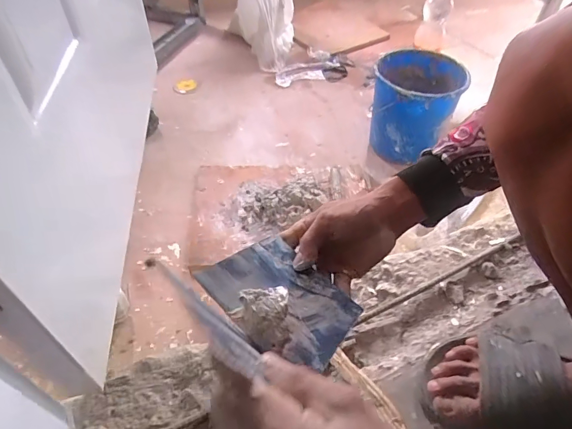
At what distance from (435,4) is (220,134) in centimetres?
86.5

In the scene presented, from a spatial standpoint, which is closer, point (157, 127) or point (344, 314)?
point (344, 314)

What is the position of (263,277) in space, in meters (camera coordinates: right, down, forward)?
(-0.022, 0.062, 0.390)

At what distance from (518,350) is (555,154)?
0.294 m

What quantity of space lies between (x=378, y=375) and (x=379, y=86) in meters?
0.852

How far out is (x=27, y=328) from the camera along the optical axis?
34.4 cm

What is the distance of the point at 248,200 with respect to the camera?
1.061 m

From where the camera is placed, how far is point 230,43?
1.741m

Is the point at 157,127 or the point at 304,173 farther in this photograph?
the point at 157,127

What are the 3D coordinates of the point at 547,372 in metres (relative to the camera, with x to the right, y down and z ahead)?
(0.287, 0.174, 0.432)

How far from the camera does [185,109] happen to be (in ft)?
4.539

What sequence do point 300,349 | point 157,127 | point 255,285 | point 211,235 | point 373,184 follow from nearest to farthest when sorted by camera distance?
point 300,349, point 255,285, point 211,235, point 373,184, point 157,127

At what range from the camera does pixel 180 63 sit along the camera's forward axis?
155.0cm

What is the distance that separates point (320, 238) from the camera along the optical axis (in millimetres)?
398

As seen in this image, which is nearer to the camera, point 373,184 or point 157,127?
point 373,184

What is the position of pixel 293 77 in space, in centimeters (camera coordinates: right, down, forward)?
(2.9, -53.9, 155.5)

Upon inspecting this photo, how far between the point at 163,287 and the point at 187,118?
0.676 m

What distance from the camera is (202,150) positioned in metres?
1.202

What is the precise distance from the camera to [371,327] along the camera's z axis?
0.557 m

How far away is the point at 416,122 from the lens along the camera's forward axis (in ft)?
3.560

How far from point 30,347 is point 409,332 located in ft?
1.478

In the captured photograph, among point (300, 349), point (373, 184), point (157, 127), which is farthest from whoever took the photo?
point (157, 127)

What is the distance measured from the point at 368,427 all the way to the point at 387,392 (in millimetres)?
303
